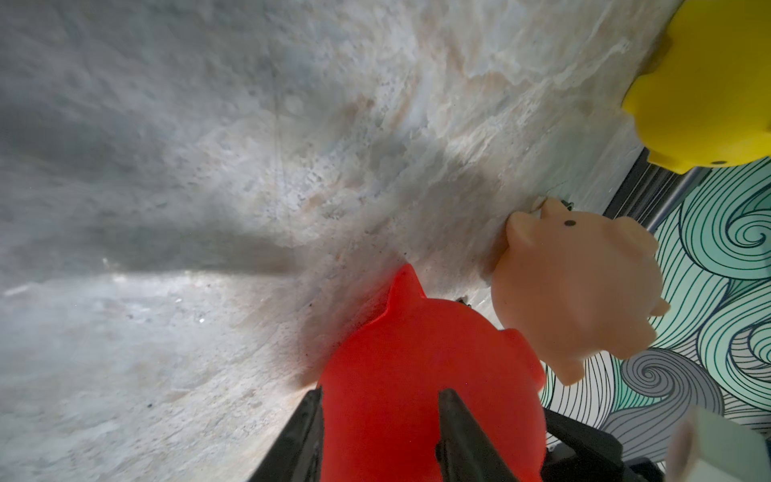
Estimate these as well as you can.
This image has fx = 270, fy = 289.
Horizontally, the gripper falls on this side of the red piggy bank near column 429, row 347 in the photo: left
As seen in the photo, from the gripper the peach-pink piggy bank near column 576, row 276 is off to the right.
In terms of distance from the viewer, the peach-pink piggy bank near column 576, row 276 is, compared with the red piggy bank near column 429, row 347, farther.
